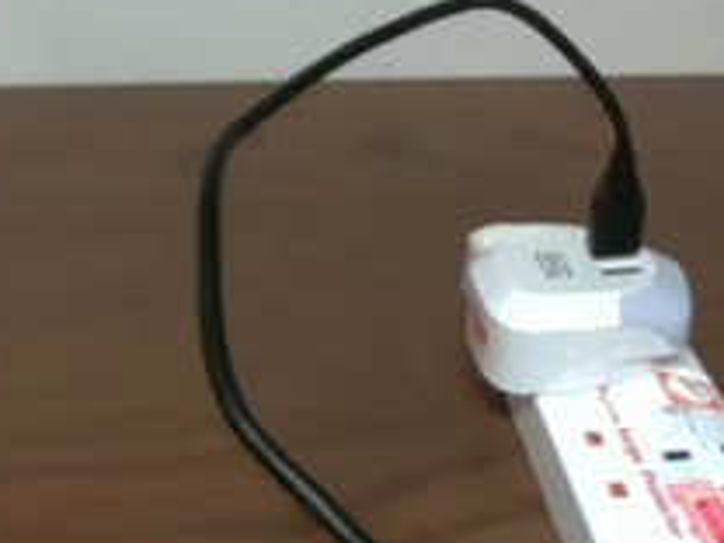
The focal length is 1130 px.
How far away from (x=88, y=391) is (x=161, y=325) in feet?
0.141

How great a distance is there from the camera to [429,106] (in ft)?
1.960

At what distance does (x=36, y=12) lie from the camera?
578mm

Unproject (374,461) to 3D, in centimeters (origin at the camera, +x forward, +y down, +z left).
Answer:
(35.9, 6.0, -0.5)

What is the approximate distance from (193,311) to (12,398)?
0.242 ft

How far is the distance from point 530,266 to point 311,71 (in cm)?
28.7

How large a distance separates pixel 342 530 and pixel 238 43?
33.9cm

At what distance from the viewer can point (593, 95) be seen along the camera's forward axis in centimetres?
61.4

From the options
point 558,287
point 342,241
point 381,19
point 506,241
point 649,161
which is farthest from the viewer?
point 381,19

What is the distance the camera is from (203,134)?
55.8 centimetres

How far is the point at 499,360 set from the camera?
0.347 metres

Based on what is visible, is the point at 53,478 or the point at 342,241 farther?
the point at 342,241

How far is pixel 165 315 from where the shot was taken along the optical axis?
0.427 meters

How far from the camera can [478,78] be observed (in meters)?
0.632

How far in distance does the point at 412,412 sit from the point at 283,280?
9.3 centimetres

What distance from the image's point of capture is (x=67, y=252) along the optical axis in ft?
1.518

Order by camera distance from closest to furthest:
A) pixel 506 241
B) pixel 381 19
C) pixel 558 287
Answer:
1. pixel 558 287
2. pixel 506 241
3. pixel 381 19

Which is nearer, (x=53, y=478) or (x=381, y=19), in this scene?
(x=53, y=478)

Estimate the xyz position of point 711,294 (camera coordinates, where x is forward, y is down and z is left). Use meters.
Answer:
(0.451, 0.009, -0.143)

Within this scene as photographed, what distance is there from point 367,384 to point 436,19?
0.905 feet

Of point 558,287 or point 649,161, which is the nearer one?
point 558,287

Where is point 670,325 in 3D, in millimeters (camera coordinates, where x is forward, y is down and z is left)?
(352, 17, -98)

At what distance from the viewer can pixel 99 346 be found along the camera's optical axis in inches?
16.12
